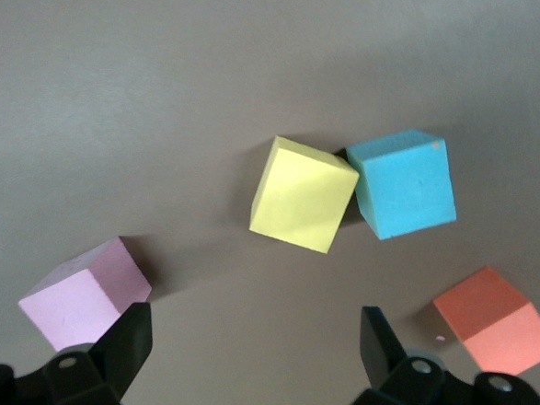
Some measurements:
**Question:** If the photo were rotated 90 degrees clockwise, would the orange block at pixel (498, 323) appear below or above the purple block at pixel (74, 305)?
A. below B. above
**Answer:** A.

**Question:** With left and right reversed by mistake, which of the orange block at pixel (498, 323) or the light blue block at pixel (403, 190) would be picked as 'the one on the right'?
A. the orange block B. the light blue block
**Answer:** B.

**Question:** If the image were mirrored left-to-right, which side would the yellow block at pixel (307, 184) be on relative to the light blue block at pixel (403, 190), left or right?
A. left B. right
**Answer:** B.

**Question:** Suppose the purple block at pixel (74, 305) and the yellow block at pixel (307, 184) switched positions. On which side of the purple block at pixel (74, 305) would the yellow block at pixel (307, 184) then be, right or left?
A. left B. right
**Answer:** A.

